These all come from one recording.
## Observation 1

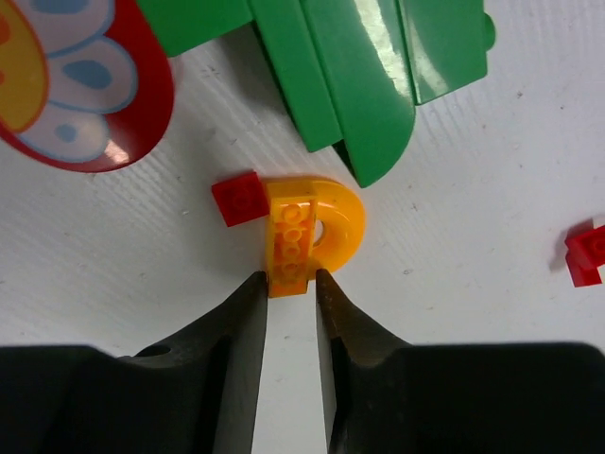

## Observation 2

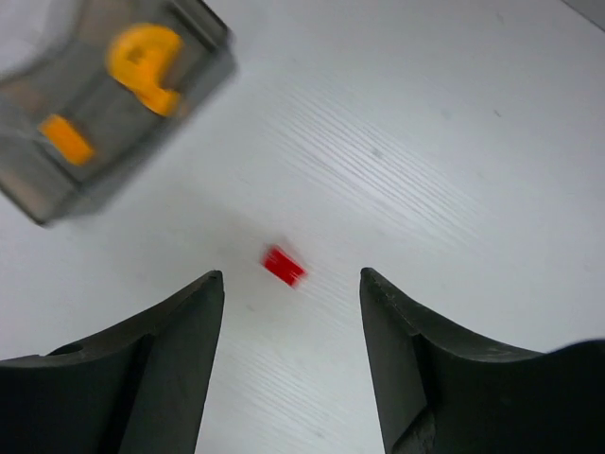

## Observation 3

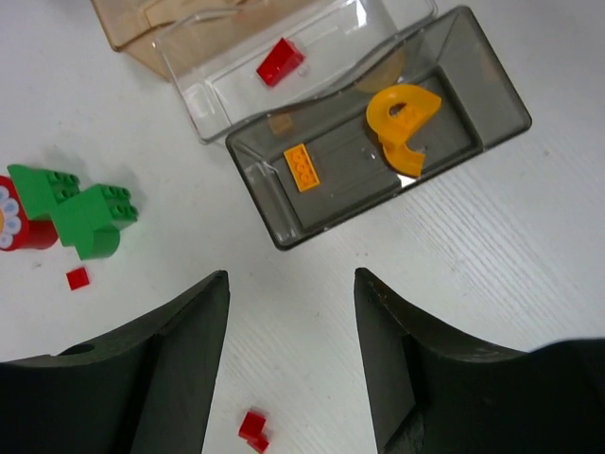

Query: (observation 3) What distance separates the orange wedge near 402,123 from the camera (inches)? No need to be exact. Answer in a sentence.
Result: That's 10 in.
